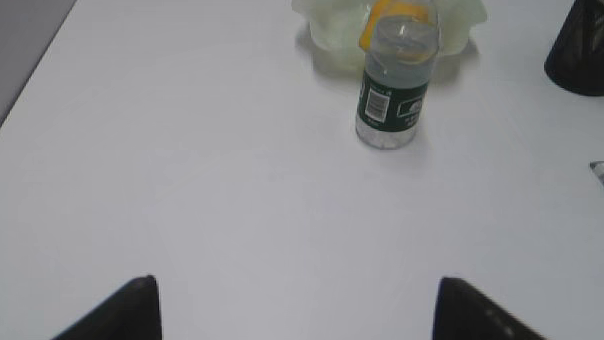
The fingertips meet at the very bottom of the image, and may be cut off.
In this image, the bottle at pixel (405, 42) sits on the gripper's right.
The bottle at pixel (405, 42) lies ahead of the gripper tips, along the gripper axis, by 0.306 metres.
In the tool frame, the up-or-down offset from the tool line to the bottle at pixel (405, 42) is 0.038 metres up.
